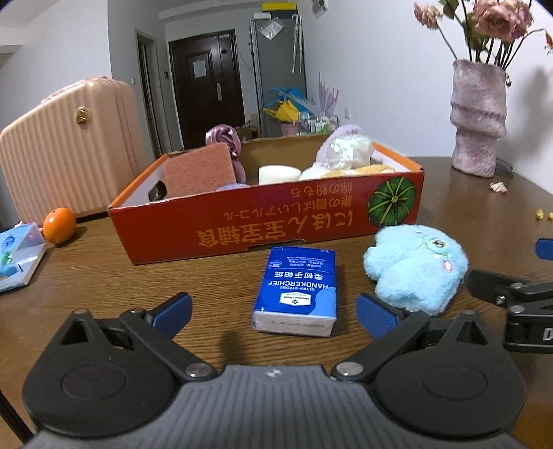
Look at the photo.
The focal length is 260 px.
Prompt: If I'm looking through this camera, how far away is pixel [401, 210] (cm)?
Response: About 25.4 cm

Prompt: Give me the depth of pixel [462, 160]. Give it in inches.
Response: About 16.7 in

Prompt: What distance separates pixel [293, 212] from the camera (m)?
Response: About 0.241 m

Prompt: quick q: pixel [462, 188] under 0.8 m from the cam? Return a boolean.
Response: True

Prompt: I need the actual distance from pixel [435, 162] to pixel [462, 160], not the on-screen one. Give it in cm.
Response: About 7.3 cm

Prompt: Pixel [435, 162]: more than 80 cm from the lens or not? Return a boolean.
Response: False

